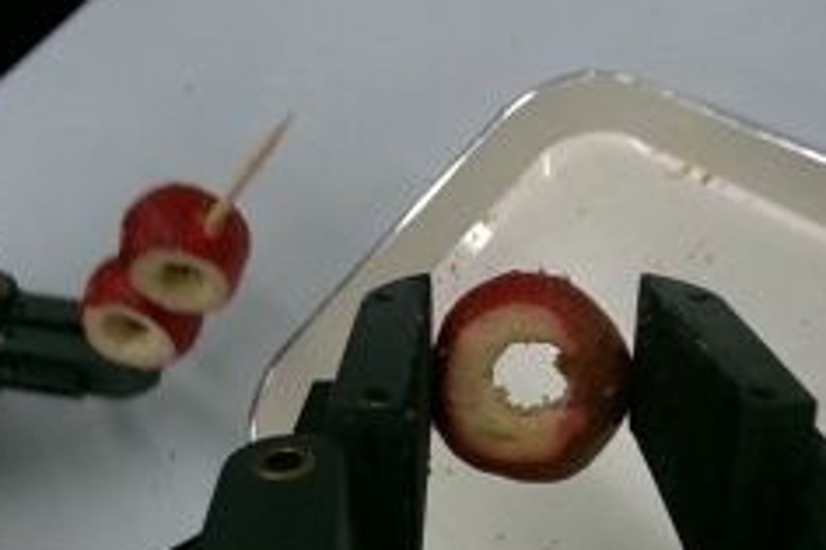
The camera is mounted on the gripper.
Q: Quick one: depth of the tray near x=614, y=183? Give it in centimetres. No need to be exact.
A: approx. 22 cm
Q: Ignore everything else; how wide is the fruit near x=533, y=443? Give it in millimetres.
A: approx. 21 mm
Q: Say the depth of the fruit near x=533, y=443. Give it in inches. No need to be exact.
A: approx. 3 in
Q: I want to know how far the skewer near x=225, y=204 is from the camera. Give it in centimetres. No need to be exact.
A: approx. 17 cm
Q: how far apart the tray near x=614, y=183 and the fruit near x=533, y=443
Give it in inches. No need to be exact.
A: approx. 6 in
